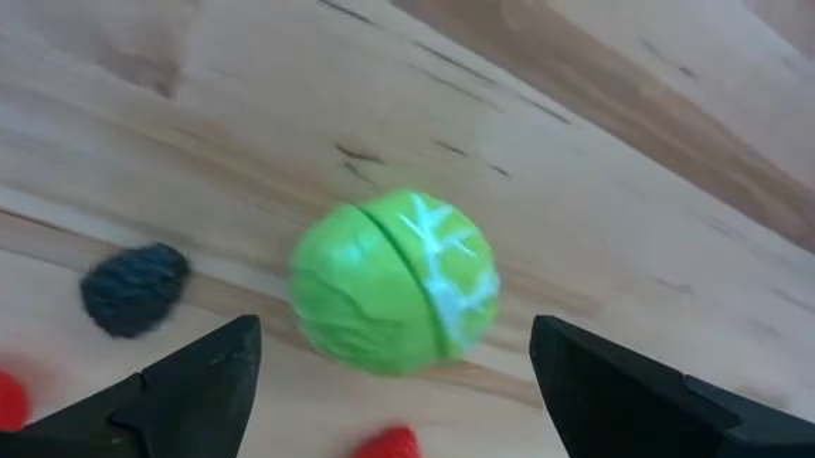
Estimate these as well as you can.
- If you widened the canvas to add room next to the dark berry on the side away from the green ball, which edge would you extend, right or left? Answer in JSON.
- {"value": "left"}
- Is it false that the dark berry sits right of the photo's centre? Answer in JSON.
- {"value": "yes"}
